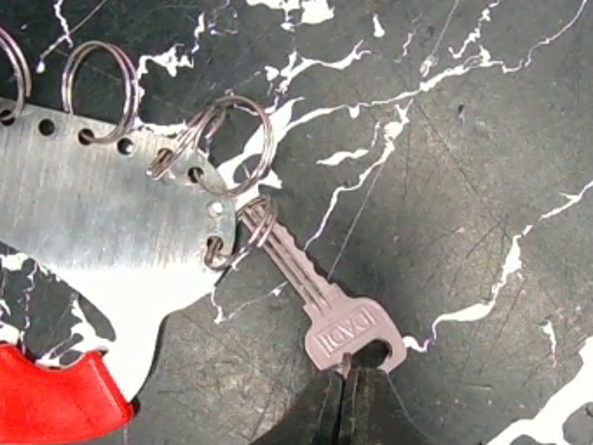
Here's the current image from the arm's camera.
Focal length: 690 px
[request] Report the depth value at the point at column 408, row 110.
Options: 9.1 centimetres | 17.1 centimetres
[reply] 17.1 centimetres
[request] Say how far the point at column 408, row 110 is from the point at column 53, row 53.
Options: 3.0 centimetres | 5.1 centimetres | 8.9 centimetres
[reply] 8.9 centimetres
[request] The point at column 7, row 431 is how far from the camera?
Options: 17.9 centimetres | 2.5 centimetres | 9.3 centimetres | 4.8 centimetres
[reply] 17.9 centimetres
